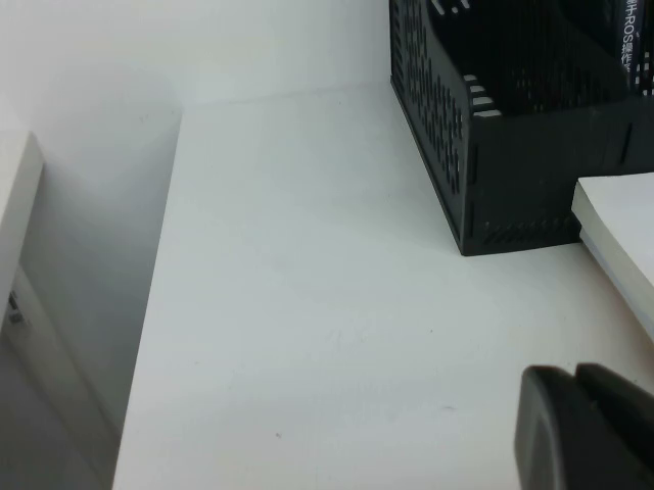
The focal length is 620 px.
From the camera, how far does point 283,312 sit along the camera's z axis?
0.361 m

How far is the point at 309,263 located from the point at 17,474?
1.586ft

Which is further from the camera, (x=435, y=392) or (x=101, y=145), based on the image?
(x=101, y=145)

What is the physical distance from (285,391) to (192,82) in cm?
35.8

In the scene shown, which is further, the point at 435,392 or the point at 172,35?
the point at 172,35

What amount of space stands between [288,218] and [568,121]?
0.190 m

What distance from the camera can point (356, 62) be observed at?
0.583 m

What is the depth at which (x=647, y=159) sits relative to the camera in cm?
35.6

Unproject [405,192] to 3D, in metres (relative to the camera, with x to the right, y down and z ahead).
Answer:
(0.060, -0.044, 0.449)

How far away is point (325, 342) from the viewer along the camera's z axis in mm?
340

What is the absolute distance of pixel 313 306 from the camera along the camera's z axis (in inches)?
14.28

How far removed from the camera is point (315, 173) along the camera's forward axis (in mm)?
478

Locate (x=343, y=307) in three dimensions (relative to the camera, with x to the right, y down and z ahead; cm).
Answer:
(1.2, 3.2, 36.1)

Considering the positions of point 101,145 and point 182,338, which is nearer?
point 182,338

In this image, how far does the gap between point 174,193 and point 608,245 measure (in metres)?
0.304

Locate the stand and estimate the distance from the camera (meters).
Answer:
[460,134], 0.361 meters

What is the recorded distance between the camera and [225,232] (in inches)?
16.87

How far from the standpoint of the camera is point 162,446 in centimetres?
29.7
